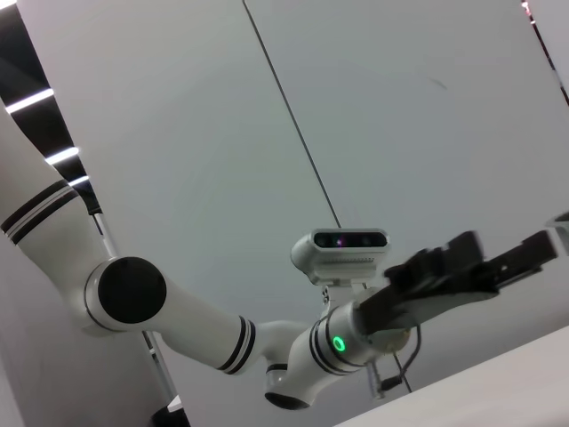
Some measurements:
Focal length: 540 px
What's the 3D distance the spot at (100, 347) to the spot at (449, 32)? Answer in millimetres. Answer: about 2594 millimetres
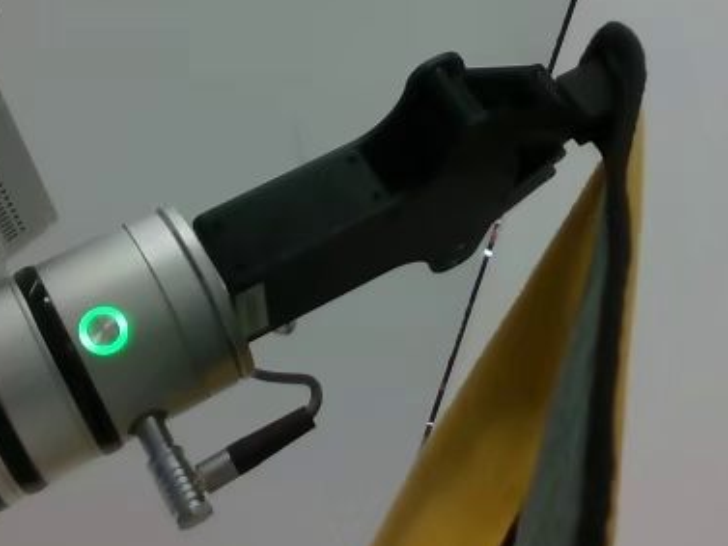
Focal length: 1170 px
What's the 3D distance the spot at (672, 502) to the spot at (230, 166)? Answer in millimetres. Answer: about 354 millimetres
